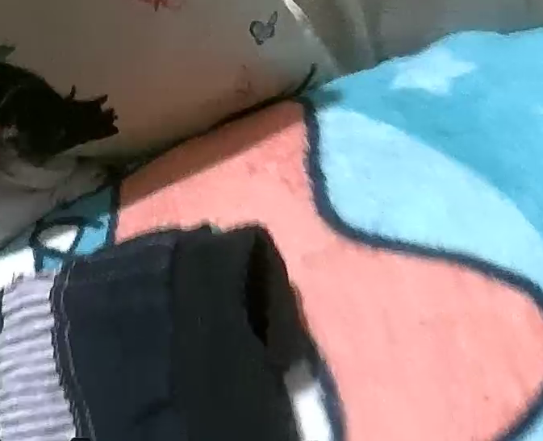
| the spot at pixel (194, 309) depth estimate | 18.5 centimetres |
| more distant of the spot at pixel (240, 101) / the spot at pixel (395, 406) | the spot at pixel (240, 101) |
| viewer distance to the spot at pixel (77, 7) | 20.5 centimetres |
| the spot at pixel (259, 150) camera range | 30.1 centimetres |
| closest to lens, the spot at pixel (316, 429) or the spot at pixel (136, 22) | the spot at pixel (316, 429) |
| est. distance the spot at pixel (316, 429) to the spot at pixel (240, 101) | 21.1 centimetres |
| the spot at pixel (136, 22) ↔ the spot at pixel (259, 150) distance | 11.0 centimetres |
